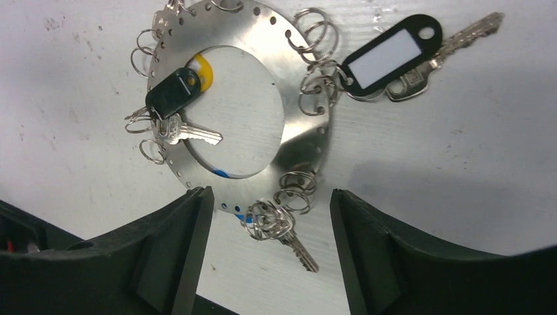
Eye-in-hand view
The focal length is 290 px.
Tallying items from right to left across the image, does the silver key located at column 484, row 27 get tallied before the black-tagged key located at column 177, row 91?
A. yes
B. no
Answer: A
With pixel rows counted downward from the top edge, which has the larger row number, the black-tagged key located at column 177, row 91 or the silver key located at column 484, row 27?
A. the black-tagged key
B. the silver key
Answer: A
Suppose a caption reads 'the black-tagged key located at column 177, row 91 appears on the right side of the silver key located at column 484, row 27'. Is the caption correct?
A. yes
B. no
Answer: B
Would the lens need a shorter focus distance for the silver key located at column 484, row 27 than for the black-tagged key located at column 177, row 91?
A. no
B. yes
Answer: B
